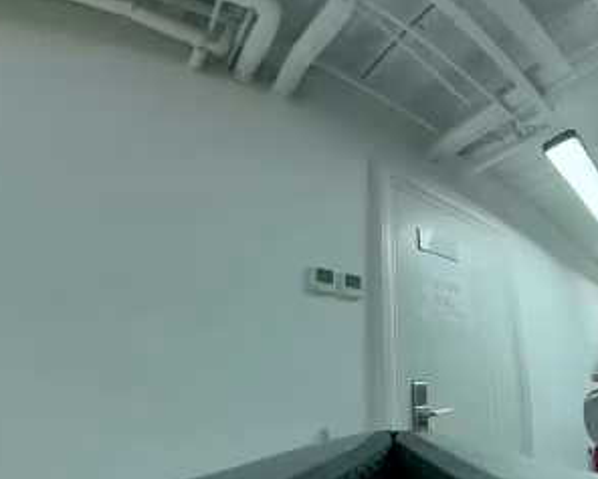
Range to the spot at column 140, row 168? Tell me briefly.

Roughly 94.7 centimeters from the viewpoint.

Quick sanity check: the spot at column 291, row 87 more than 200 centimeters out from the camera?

No

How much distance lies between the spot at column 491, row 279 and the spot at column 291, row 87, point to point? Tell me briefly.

I'd say 147.9 centimeters.

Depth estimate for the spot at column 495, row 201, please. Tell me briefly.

I'd estimate 193.3 centimeters.

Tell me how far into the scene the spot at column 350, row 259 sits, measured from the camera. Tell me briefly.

Looks like 114.9 centimeters.

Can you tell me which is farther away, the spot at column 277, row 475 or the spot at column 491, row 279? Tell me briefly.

I'd go with the spot at column 491, row 279.

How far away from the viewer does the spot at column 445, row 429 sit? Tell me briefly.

The spot at column 445, row 429 sits about 102.4 centimeters away.

